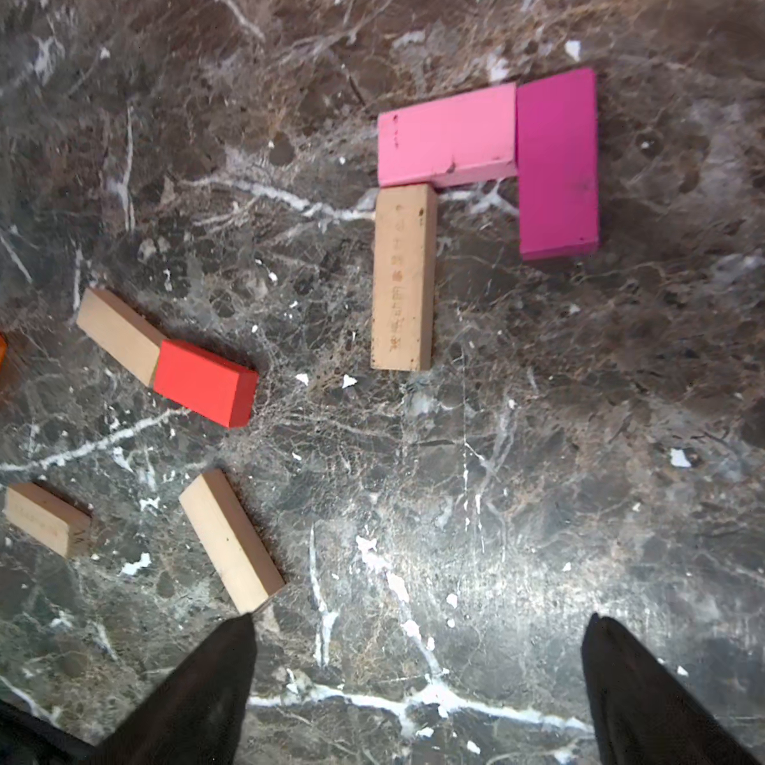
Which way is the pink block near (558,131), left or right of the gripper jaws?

Right.

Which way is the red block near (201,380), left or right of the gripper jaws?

Left.

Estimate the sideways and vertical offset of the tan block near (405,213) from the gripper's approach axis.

0.6 centimetres to the left, 6.9 centimetres up.

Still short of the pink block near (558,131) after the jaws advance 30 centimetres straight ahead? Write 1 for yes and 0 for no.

0

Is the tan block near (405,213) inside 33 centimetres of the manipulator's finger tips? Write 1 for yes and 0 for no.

1

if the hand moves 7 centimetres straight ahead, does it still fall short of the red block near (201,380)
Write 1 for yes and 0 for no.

1

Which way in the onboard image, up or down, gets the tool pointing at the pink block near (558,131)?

Up.

